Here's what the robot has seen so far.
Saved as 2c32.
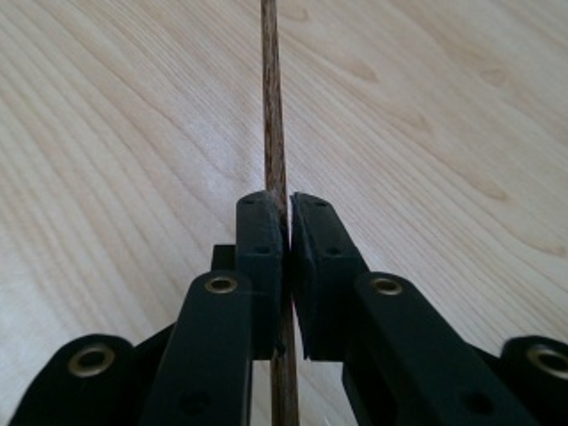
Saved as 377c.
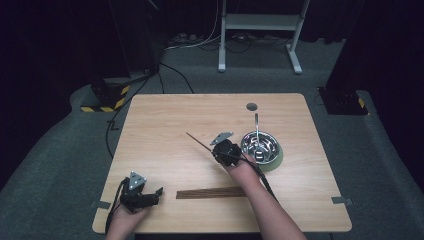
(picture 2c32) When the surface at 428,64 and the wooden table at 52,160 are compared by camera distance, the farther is the surface at 428,64.
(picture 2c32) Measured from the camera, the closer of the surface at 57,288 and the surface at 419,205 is the surface at 57,288.
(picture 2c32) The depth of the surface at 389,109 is 0.19 m.
